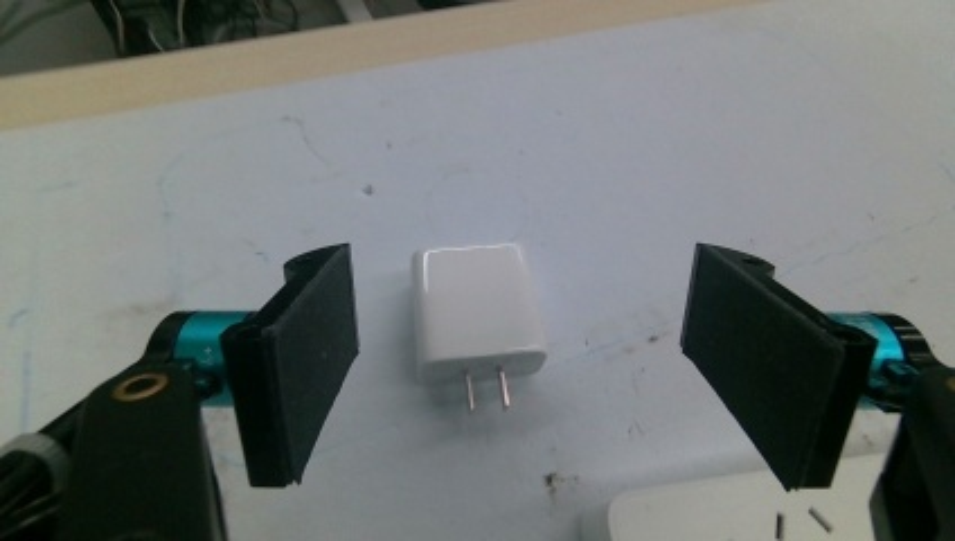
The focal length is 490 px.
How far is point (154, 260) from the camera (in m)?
0.21
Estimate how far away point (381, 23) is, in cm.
33.6
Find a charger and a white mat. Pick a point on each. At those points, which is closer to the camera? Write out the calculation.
Charger: at (478, 312), depth ≈ 18.0 cm
White mat: at (629, 170), depth ≈ 26.4 cm
Depths: 18.0 < 26.4
Answer: charger
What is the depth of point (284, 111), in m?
0.27
